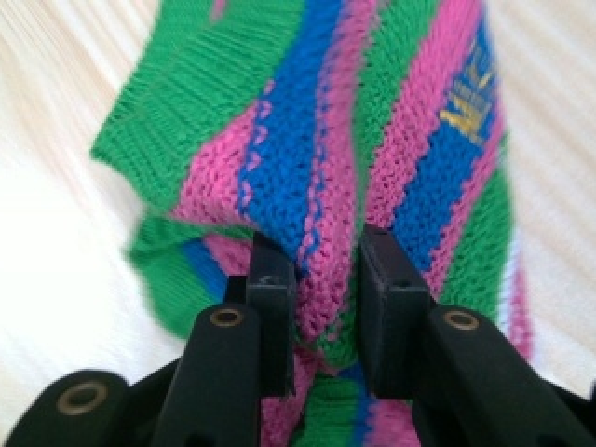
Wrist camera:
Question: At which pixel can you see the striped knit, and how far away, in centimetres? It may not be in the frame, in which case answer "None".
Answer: column 332, row 121, 9.0 cm

